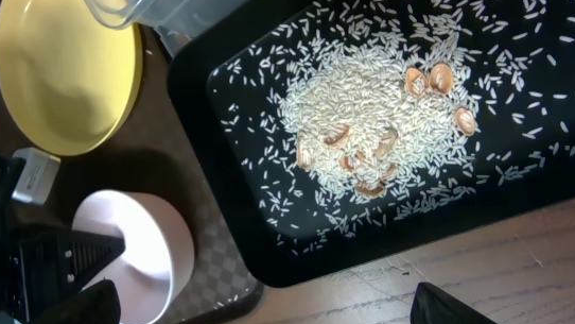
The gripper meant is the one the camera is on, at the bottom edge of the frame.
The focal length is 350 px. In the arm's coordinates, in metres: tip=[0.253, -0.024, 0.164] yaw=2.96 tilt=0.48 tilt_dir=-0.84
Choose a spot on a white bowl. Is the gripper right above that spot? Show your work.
White bowl: at (144, 287)
Where the gripper would land: (351, 201)
Error right in the picture ~ -0.190 m
Error up in the picture ~ -0.097 m
Picture right, in the arm's axes = (cos(yaw), sin(yaw)) = (cos(2.96), sin(2.96)) = (-0.984, 0.181)
Picture up, in the arm's axes = (-sin(yaw), cos(yaw)) = (-0.181, -0.984)
Move = error right * picture right + error up * picture up = -0.190 * (-0.984, 0.181) + (-0.097) * (-0.181, -0.984) = (0.205, 0.061) m
Target = tip + move = (0.253, -0.024) + (0.205, 0.061) = (0.458, 0.037) m
Length of the move = sqrt(0.205**2 + 0.061**2) = 0.214 m
Lined up (within 0.02 m)? 0.214 >= 0.02, so no
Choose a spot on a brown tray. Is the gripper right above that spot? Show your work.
Brown tray: at (144, 162)
Where the gripper would land: (351, 201)
Error right in the picture ~ -0.190 m
Error up in the picture ~ 0.023 m
Picture right, in the arm's axes = (cos(yaw), sin(yaw)) = (cos(2.96), sin(2.96)) = (-0.984, 0.181)
Picture up, in the arm's axes = (-sin(yaw), cos(yaw)) = (-0.181, -0.984)
Move = error right * picture right + error up * picture up = -0.190 * (-0.984, 0.181) + 0.023 * (-0.181, -0.984) = (0.183, -0.057) m
Target = tip + move = (0.253, -0.024) + (0.183, -0.057) = (0.436, -0.081) m
Length of the move = sqrt(0.183**2 + (-0.057)**2) = 0.192 m
Lined up (within 0.02 m)? 0.192 >= 0.02, so no
